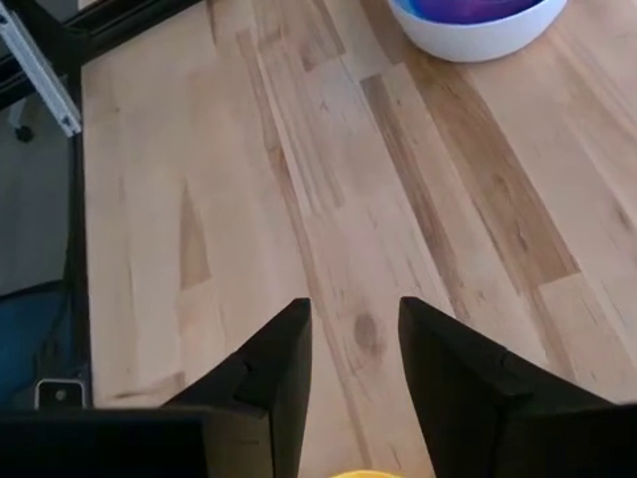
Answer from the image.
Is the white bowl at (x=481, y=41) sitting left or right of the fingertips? right
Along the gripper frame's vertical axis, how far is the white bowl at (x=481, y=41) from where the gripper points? Up: 85 millimetres
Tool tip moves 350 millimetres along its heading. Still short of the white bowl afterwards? No
